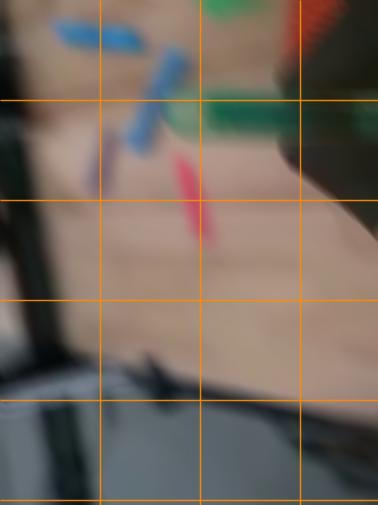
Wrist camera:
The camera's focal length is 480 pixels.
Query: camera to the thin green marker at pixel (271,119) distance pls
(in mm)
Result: 93mm.
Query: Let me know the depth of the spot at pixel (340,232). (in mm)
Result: 393mm.
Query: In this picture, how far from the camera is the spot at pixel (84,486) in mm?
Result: 744mm.
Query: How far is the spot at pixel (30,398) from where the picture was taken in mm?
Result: 625mm.
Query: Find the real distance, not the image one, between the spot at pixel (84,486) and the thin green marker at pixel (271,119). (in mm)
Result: 757mm.
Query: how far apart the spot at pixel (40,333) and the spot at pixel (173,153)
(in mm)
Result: 355mm.
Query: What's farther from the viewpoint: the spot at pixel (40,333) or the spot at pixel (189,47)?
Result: The spot at pixel (40,333).
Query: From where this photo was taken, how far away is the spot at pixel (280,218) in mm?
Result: 423mm.
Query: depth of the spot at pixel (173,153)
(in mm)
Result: 478mm.
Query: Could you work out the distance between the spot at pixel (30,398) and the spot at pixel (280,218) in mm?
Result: 397mm.
